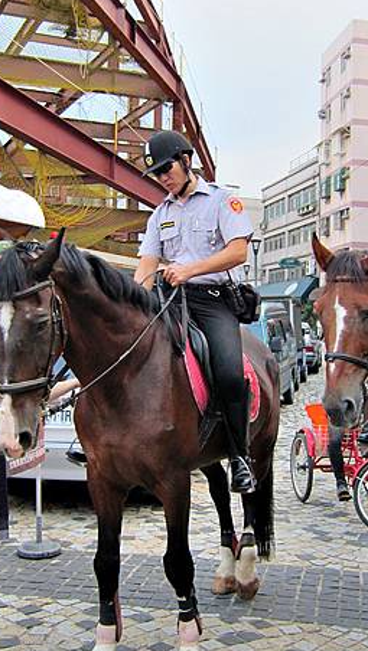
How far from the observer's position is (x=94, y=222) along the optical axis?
53.5ft

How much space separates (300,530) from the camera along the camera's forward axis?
697cm

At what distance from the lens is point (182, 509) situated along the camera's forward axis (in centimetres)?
376

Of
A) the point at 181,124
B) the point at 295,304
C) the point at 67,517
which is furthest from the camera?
the point at 295,304

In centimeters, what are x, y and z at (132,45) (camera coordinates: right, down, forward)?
(-110, -592, 1382)

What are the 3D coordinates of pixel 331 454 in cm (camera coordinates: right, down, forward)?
(165, 144, 745)

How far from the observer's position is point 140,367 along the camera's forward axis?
3.79 meters

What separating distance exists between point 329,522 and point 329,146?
182ft

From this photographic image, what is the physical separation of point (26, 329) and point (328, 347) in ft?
4.75

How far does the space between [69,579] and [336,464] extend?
11.2 ft

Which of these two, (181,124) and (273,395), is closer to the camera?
(273,395)

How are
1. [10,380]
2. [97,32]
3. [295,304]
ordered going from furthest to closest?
1. [295,304]
2. [97,32]
3. [10,380]

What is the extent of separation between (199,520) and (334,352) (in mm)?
4481

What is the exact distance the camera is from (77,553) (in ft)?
19.8

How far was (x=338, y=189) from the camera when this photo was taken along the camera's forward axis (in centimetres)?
5519

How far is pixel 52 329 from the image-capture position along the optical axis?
10.3 feet

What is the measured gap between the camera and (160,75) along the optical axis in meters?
15.6

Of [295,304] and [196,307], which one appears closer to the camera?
[196,307]

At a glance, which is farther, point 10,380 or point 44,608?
point 44,608

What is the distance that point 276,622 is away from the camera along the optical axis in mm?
4592

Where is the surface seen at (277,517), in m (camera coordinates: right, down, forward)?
(1.05, 2.17, 7.50)

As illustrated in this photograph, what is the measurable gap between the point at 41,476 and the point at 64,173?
973cm

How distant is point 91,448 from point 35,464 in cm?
180
